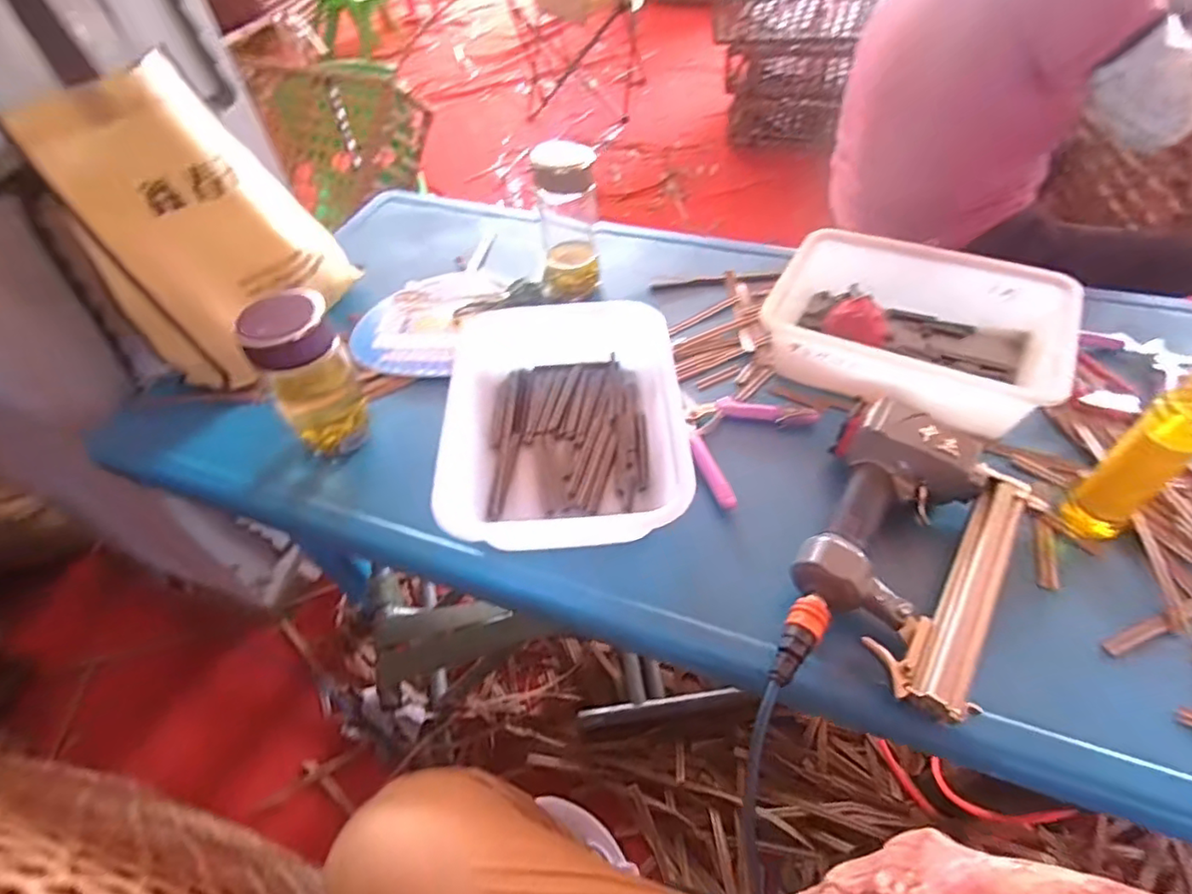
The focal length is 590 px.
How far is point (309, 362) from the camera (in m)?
0.514
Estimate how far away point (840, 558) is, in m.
0.419
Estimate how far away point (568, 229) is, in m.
0.659
